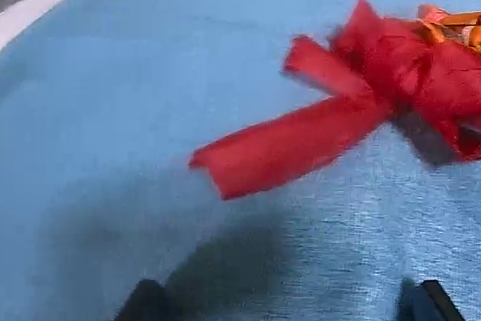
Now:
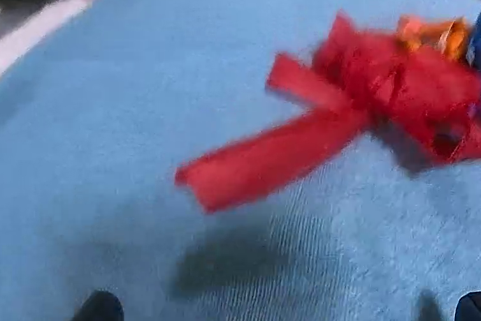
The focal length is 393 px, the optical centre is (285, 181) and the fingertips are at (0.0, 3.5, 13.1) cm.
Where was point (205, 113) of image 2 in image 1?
[218, 96]
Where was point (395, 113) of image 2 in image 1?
[419, 105]
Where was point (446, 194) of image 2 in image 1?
[468, 191]
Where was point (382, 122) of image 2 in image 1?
[405, 113]
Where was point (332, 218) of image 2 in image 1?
[354, 211]
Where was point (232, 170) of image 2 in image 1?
[249, 156]
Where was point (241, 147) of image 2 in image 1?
[259, 132]
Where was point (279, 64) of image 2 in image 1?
[297, 49]
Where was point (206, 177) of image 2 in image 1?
[222, 163]
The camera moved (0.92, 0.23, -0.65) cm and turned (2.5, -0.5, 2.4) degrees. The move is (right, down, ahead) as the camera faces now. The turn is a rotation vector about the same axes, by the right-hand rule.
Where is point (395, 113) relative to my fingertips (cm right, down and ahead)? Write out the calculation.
Match in image 1: (419, 105)
Lens distortion: too large to triangulate
Depth ≈ 17.5 cm
Right of the camera ≈ 5.1 cm
Down from the camera ≈ -3.2 cm
From the fingertips = (right, down, depth) − fingertips = (5.1, -3.2, 17.5) − (0.0, 3.5, 13.1) = (5.1, -6.7, 4.4) cm
Would the fingertips close on that exact spot? no
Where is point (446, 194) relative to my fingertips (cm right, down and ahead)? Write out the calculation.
Match in image 1: (468, 191)
Lens distortion: too large to triangulate
Depth ≈ 15.6 cm
Right of the camera ≈ 6.8 cm
Down from the camera ≈ 0.5 cm
From the fingertips = (right, down, depth) − fingertips = (6.8, 0.5, 15.6) − (0.0, 3.5, 13.1) = (6.8, -3.0, 2.5) cm
Would the fingertips close on that exact spot? no
